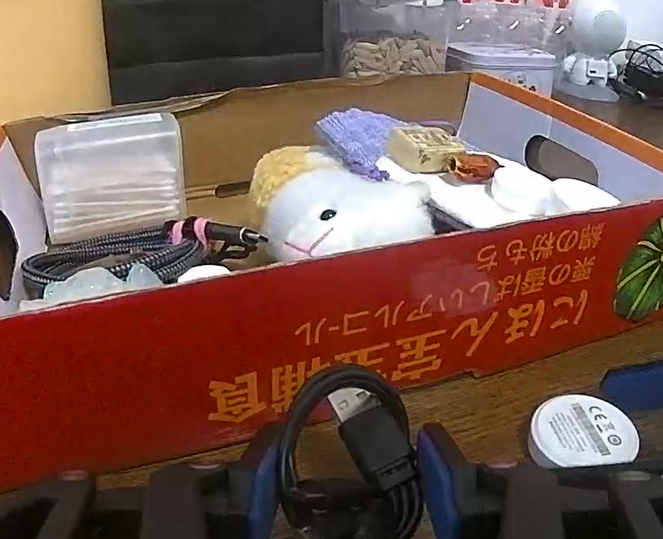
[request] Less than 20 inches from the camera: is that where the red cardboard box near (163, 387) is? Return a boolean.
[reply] True
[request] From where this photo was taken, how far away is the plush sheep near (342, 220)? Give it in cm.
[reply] 22.5
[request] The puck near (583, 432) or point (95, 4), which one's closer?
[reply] puck near (583, 432)
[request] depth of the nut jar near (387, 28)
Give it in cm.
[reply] 52.0
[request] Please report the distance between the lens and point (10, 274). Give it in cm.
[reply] 25.0
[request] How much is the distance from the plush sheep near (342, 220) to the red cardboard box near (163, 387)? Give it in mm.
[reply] 90
